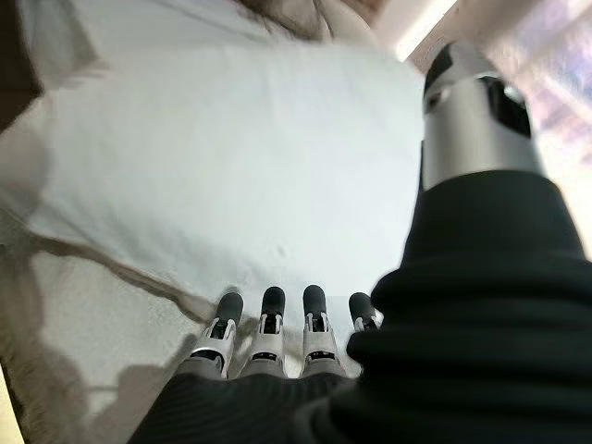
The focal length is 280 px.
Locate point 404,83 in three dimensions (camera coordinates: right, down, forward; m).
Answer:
(0.264, -0.354, 0.695)

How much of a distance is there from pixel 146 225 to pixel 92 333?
0.132m

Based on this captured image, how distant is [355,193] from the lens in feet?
1.252

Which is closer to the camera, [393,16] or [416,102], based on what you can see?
[416,102]

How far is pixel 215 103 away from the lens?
368 mm

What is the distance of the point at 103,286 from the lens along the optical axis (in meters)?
0.315

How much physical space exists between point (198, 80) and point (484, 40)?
276.1 centimetres

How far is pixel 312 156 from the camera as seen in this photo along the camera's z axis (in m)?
0.384

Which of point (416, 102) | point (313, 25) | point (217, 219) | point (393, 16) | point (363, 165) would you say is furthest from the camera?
point (393, 16)

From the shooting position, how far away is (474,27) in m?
2.235

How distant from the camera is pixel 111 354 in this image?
11.43 inches

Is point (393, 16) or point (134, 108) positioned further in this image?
point (393, 16)

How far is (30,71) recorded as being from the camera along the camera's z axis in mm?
523

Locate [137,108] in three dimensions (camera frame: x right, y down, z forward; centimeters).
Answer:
(-18.9, -14.2, 33.4)

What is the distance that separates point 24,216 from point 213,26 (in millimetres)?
645

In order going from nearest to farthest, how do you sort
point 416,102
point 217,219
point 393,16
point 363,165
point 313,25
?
point 217,219, point 363,165, point 416,102, point 313,25, point 393,16

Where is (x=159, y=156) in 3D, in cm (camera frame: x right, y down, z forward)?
(-15.0, -7.8, 31.0)

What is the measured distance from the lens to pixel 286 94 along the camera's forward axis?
0.439m

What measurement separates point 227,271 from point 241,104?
23.6cm

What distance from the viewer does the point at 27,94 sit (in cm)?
50.3

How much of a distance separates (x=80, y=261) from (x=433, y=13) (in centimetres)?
302.0

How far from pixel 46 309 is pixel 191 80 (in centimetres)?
32.7

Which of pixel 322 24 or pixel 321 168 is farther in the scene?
pixel 322 24
